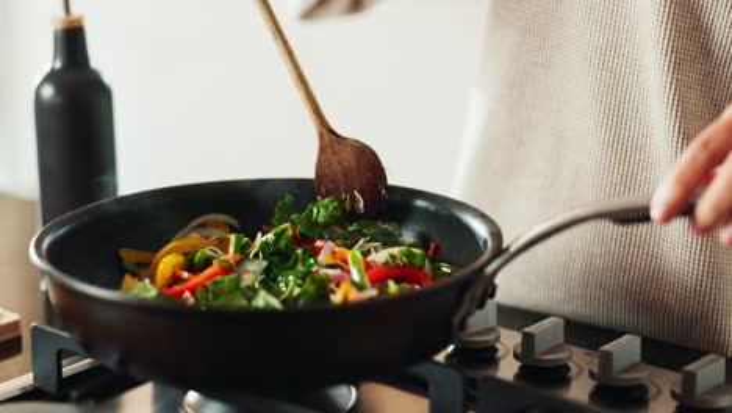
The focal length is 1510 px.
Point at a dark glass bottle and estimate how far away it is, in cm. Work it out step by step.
Pixel: (74, 127)
Edge pixels: (71, 16), (75, 208)
Span in pixels = sqrt((75 - 71)^2 + (208 - 16)^2) = 192 px
Real span: about 15.5 cm
Distance from the camera = focal length * real span / span in pixels = 1510 * 15.5 / 192 = 121.9 cm
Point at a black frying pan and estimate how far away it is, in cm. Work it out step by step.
Pixel: (269, 330)
Edge pixels: (53, 298), (645, 218)
Span in pixels = sqrt((645 - 53)^2 + (298 - 218)^2) = 597 px
Real span: about 32.3 cm
Distance from the camera = focal length * real span / span in pixels = 1510 * 32.3 / 597 = 81.7 cm
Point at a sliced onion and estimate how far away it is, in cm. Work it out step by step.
Pixel: (205, 230)
Edge pixels: (174, 237), (238, 221)
Span in pixels = sqrt((238 - 174)^2 + (237 - 221)^2) = 66 px
Real span: about 4.5 cm
Distance from the camera = focal length * real span / span in pixels = 1510 * 4.5 / 66 = 103.0 cm
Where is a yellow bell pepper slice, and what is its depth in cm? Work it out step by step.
Pixel: (177, 249)
Edge pixels: (147, 272), (208, 240)
Span in pixels = sqrt((208 - 147)^2 + (272 - 240)^2) = 69 px
Real span: about 4.6 cm
Distance from the camera = focal length * real span / span in pixels = 1510 * 4.6 / 69 = 100.7 cm
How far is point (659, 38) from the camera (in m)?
1.104
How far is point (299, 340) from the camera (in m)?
0.799
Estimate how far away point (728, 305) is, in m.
1.112
